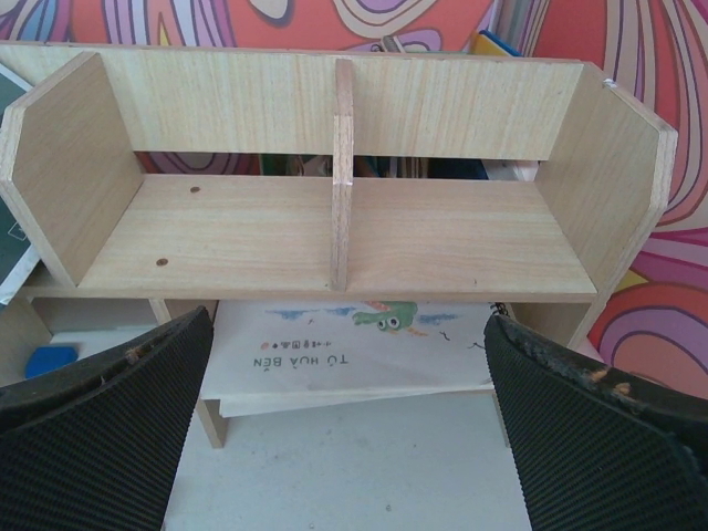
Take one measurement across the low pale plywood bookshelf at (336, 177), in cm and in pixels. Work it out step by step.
Actual span ≈ 18.1 cm
Endpoints: (336, 299), (338, 55)
Span in pixels = √((338 - 336)² + (299 - 55)²) = 244 px
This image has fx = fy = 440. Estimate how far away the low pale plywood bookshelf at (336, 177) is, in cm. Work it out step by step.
Distance = focal length × actual span / span in pixels = 440 × 18.1 / 244 = 32.6 cm
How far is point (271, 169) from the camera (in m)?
0.631
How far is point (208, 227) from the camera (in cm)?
35.1
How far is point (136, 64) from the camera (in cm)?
32.7
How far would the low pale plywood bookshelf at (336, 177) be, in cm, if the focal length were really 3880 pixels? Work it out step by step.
Distance = focal length × actual span / span in pixels = 3880 × 18.1 / 244 = 287.8 cm
